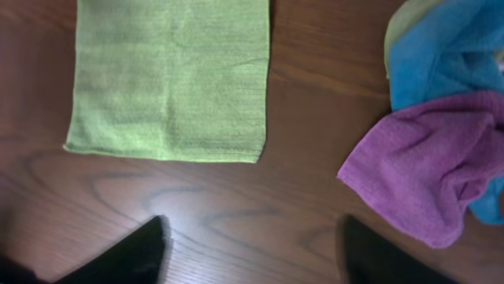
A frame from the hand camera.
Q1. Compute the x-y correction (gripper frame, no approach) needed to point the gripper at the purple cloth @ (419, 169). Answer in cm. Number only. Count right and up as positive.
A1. (19.6, -8.1)

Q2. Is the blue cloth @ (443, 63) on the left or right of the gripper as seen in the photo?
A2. right

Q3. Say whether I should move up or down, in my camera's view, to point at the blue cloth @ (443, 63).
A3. up

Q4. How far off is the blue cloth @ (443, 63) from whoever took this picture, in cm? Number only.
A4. 30.1

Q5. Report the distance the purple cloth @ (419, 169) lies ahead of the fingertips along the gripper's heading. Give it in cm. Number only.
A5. 18.3

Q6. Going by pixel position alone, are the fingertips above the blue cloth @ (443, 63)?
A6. no

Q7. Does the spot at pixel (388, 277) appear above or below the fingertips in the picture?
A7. below

